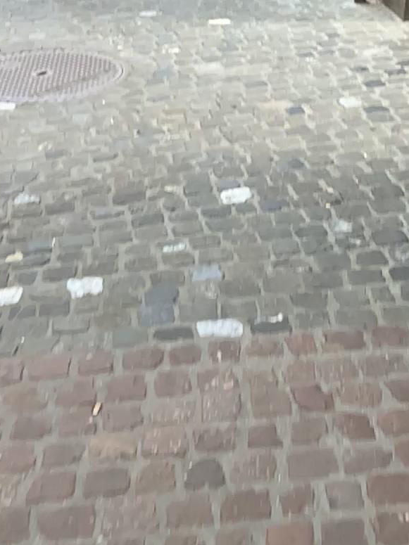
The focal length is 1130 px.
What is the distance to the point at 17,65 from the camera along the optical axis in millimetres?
4732

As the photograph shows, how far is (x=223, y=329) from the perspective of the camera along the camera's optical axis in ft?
9.27

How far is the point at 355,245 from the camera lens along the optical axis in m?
3.17

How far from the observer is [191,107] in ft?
13.8

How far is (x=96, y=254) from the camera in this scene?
10.5 ft

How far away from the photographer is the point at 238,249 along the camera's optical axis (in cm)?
319

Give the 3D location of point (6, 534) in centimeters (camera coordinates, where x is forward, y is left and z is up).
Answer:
(222, 36, -48)

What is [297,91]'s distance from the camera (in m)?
4.29

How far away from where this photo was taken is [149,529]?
2.21 metres

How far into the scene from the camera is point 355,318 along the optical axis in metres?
2.83
